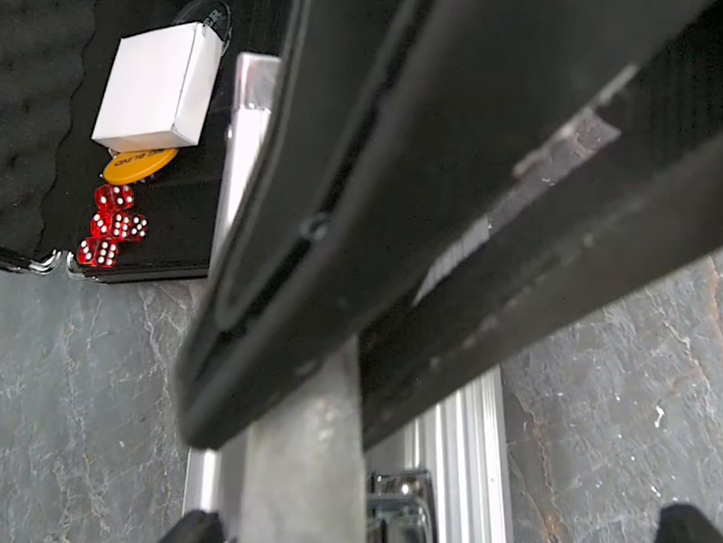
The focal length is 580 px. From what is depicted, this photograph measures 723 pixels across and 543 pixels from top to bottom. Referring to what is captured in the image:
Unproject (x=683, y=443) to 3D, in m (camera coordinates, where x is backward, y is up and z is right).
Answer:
(-0.236, -0.068, 0.138)

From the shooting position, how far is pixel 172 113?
1.188 feet

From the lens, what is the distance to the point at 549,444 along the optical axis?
0.863ft

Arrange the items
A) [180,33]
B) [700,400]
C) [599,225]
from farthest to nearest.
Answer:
[180,33] → [700,400] → [599,225]

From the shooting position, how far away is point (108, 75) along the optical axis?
416 millimetres

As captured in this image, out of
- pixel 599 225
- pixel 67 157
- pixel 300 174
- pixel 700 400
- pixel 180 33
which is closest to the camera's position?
pixel 599 225

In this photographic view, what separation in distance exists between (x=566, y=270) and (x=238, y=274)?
4.0cm

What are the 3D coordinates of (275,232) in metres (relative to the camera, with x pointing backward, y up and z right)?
(-0.078, 0.005, -0.011)

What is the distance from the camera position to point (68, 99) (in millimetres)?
410

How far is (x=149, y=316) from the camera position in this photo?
1.325ft

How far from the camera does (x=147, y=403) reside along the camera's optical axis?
0.388 meters

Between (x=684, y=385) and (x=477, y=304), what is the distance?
0.719ft

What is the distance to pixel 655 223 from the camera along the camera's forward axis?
5.6 cm

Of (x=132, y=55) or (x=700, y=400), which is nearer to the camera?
(x=700, y=400)

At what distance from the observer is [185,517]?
0.098 m

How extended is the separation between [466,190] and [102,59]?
0.434m

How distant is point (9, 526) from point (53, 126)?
24.2 cm

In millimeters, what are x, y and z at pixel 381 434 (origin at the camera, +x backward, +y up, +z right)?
(-79, -20, 3)

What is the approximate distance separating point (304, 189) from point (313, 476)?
3.4cm

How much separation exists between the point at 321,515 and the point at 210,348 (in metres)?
0.023

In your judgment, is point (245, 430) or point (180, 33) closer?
point (245, 430)

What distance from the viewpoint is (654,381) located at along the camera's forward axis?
0.246 metres
